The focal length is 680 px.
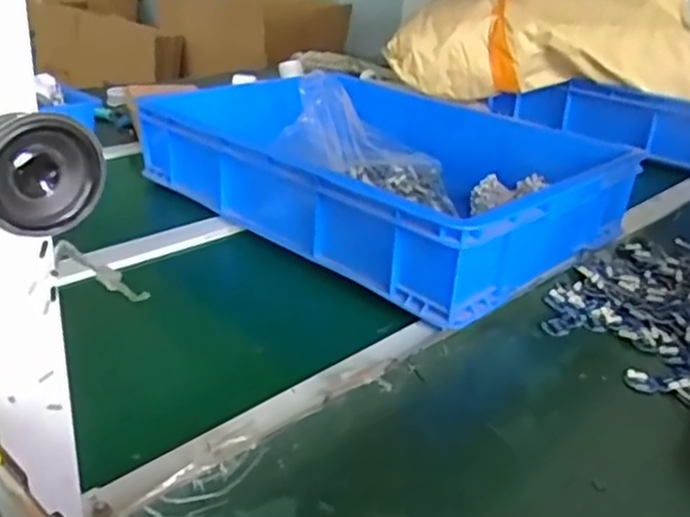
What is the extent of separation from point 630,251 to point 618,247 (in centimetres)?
1.8

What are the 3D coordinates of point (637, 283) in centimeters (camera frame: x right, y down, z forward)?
(33.8, 2.9, 78.1)

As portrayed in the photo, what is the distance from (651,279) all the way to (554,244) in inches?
4.94

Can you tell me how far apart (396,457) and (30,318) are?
0.988 feet

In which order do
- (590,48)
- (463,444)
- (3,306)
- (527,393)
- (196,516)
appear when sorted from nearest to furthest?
(3,306), (196,516), (463,444), (527,393), (590,48)

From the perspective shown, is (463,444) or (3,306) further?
(463,444)

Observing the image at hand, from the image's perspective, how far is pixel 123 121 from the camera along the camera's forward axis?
126.6 centimetres

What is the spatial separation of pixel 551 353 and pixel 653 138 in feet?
2.46

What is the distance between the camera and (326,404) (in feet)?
1.84

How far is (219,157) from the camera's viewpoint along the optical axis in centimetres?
85.6

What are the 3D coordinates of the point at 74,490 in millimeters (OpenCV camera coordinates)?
(-161, 138, 404)

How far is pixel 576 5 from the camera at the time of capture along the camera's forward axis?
4.341 ft

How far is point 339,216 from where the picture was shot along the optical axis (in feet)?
2.41

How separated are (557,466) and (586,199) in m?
0.35

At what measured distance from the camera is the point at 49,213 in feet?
0.99

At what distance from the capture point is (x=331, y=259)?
2.544 feet

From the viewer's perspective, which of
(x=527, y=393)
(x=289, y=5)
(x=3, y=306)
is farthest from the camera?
(x=289, y=5)

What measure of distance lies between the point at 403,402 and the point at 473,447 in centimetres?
6.9

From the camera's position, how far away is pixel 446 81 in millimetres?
1309

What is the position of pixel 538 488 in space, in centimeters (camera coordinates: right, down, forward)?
(14.7, 17.5, 51.8)

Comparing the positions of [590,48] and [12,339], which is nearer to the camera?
[12,339]

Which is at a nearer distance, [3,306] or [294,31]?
[3,306]

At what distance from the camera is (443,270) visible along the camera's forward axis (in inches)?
25.86
